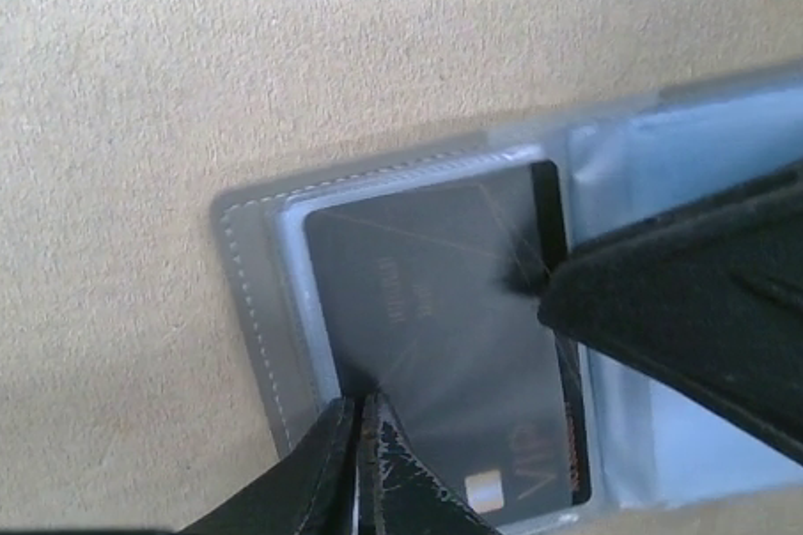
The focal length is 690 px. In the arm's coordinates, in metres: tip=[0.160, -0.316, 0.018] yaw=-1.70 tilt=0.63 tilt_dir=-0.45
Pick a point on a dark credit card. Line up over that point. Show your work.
Dark credit card: at (429, 271)
Where the gripper would land: (351, 394)
Error right in the picture ≈ 0.016 m
Error up in the picture ≈ 0.029 m
Picture right, in the arm's axes = (cos(yaw), sin(yaw)) = (cos(-1.70), sin(-1.70)) = (-0.129, -0.992)
Picture up, in the arm's axes = (-sin(yaw), cos(yaw)) = (0.992, -0.129)
Move = error right · picture right + error up · picture up = 0.016 · (-0.129, -0.992) + 0.029 · (0.992, -0.129) = (0.027, -0.020) m
New position = tip + move = (0.160, -0.316) + (0.027, -0.020) = (0.187, -0.336) m
Distance to move = √(0.027² + (-0.020)²) = 0.034 m
Lined up before the move (within 0.02 m)? 0.034 ≥ 0.02, so no
